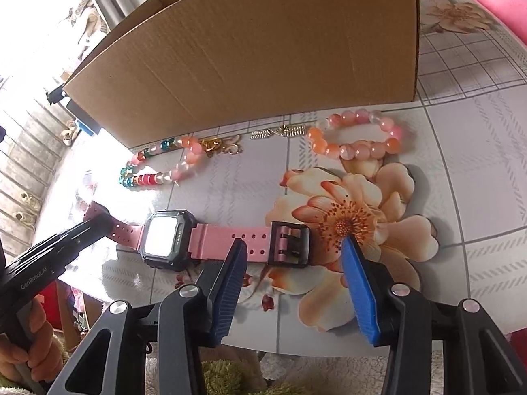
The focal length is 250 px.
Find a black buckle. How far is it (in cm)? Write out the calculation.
Location: (288, 243)
Opposite edges: (269, 243), (309, 246)
Apparent size = sqrt((309 - 269)^2 + (246 - 243)^2) = 40 px
Physical size ≈ 2.1 cm
Distance from the camera = focal length * physical size / apparent size = 250 * 2.1 / 40 = 13.1 cm
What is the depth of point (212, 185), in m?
0.179
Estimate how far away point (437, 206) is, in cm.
12.1
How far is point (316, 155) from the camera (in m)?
0.163
